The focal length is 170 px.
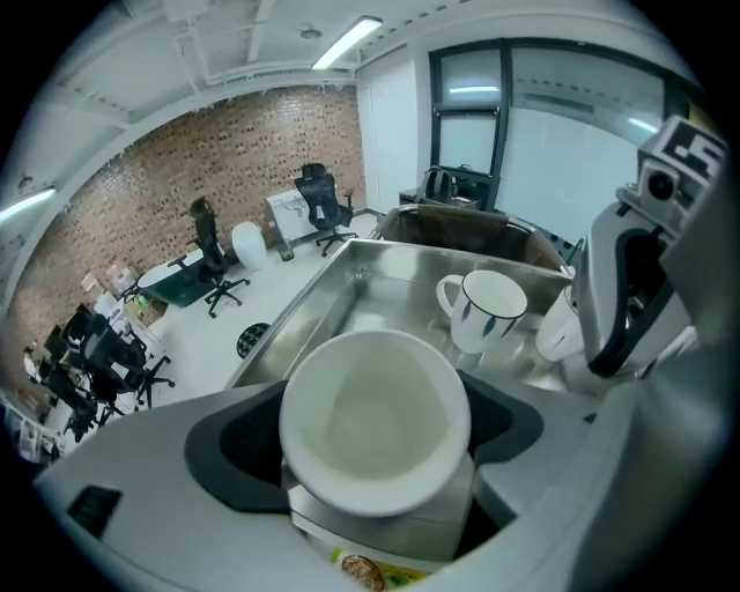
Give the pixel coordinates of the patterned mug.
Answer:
(493, 306)

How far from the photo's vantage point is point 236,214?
6.909 feet

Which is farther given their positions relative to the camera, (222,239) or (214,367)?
(222,239)

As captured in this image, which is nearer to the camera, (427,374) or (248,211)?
(427,374)

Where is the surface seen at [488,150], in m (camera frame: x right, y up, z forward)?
(1.341, 1.633, 1.424)

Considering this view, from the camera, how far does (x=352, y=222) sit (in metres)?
3.181

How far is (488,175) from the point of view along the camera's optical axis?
1556 mm

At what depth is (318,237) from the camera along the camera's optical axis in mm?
2712

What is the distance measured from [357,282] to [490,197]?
226.0 centimetres

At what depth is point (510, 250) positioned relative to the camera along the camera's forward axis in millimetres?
445

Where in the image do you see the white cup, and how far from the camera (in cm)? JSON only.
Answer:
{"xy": [370, 404], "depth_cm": 9.6}

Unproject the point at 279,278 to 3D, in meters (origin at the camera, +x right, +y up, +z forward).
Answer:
(-1.172, 0.199, 2.075)

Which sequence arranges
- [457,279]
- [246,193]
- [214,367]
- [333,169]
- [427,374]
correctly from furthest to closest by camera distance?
[333,169]
[246,193]
[214,367]
[457,279]
[427,374]

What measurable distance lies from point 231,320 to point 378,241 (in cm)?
210.0

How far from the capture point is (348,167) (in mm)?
2750

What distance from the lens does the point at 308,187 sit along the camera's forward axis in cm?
175.2

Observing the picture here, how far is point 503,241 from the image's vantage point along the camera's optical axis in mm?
449

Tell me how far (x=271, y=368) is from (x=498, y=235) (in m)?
0.634

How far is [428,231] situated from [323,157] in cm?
293.1
